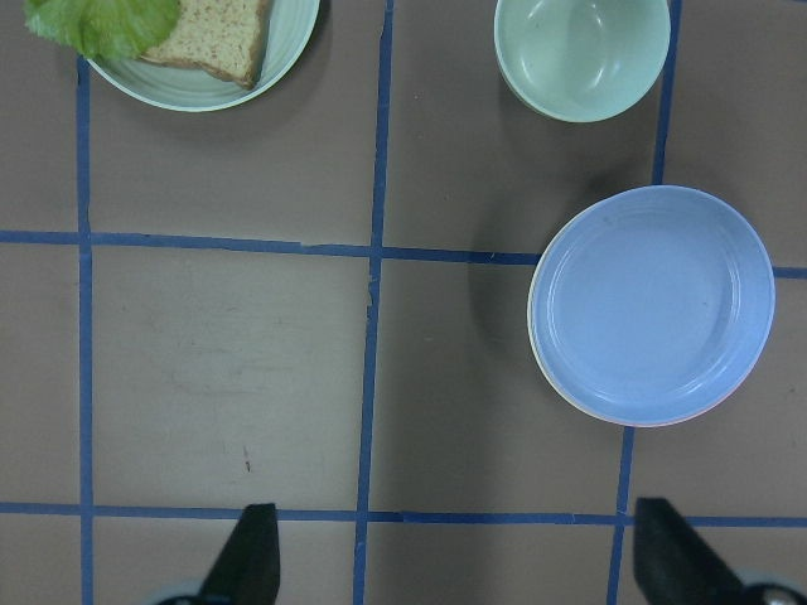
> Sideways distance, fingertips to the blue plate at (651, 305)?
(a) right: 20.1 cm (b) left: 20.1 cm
a
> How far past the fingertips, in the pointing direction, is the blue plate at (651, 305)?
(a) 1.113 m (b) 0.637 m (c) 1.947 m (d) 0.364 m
d
